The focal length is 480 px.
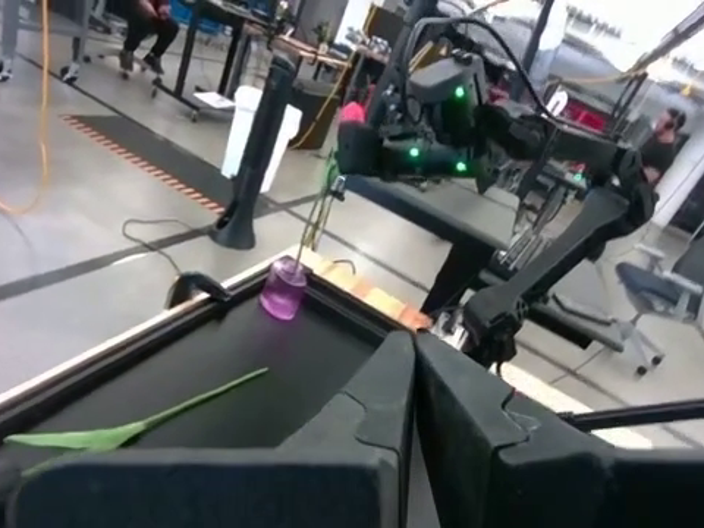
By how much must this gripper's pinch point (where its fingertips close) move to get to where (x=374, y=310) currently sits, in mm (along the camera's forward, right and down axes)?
(729, 26, 62)

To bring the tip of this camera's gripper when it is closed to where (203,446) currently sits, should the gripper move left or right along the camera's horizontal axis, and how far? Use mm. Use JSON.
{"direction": "left", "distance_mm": 169}

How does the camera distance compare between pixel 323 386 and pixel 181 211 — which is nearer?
pixel 323 386

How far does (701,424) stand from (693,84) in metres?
3.02

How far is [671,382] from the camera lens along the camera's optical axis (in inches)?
124.75

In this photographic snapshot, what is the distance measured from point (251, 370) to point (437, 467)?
0.57 meters

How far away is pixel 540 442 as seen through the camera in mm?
58

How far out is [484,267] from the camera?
106.1 cm

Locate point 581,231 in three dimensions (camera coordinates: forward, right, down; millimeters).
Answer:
(654, 323, -46)

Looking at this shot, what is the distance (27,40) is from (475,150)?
4880 mm

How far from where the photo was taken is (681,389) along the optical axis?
123.33 inches

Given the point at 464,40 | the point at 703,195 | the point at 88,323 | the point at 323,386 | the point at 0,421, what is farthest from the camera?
the point at 703,195

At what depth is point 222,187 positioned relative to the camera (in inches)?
126.85

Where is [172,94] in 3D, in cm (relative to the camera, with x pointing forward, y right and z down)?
(437.1, -162.4, -153.3)

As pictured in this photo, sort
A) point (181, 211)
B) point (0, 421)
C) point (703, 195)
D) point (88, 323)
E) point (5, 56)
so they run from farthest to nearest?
point (703, 195)
point (5, 56)
point (181, 211)
point (88, 323)
point (0, 421)

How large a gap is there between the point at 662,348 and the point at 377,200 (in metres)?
3.60

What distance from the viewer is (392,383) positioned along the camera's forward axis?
77mm

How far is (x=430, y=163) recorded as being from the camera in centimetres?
54.9

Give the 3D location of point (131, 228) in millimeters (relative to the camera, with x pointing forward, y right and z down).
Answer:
(2399, -1093, -177)

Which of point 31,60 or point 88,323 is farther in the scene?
point 31,60

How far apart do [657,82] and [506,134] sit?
473.7 cm

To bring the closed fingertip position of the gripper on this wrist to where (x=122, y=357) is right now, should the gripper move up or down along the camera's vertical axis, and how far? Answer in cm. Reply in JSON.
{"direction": "down", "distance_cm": 8.6}

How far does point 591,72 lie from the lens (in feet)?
13.94

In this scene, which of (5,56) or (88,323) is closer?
(88,323)

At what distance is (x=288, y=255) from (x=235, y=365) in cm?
30.5

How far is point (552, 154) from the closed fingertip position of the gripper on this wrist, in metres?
0.51

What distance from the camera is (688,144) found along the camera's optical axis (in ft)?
13.85
